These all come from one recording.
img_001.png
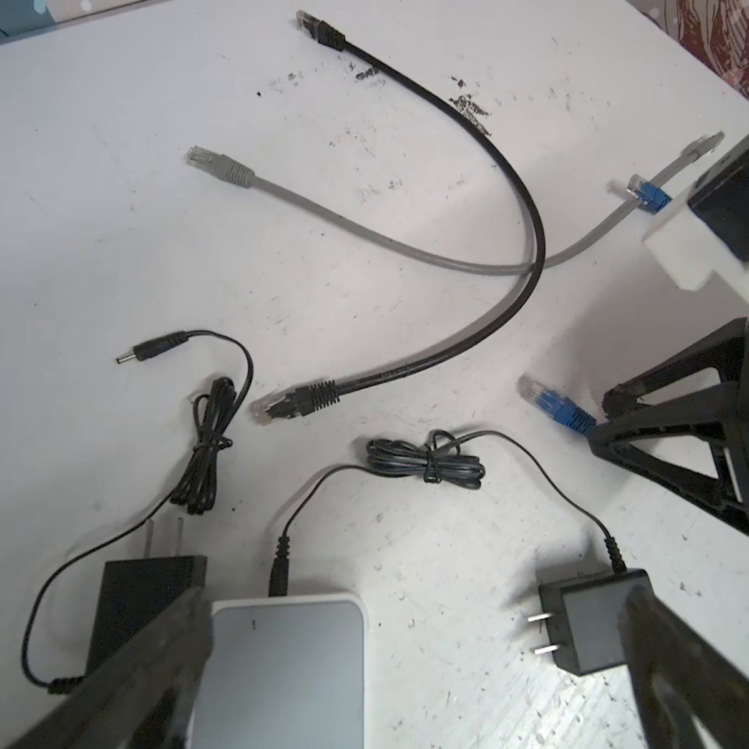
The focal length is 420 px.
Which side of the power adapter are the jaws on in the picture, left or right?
left

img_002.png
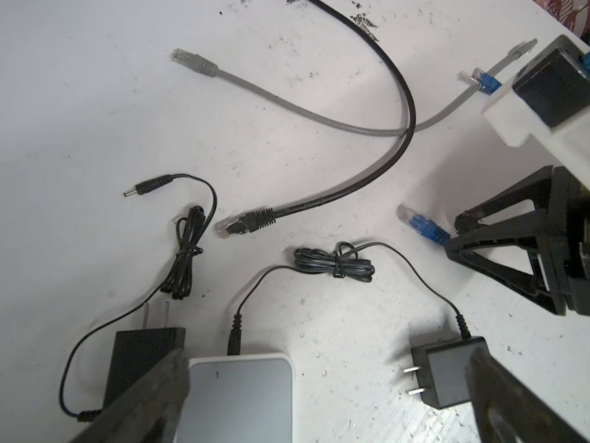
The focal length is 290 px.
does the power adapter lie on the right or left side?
right

